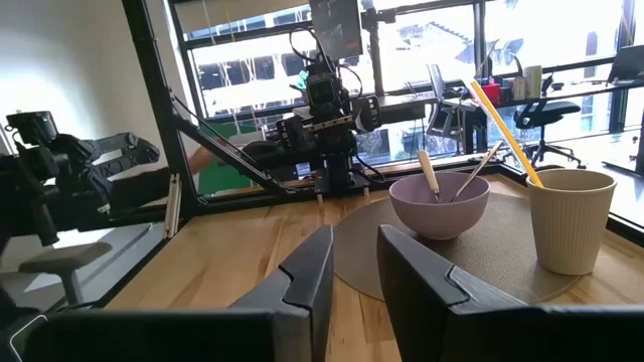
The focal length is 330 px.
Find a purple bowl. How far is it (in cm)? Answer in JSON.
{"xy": [439, 220], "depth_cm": 44.9}
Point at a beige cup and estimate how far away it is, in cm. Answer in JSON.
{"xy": [571, 202], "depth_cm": 33.8}
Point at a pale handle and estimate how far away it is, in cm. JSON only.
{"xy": [424, 157], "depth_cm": 57.9}
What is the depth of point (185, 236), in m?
0.67
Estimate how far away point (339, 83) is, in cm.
58.6
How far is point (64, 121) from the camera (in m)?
2.41
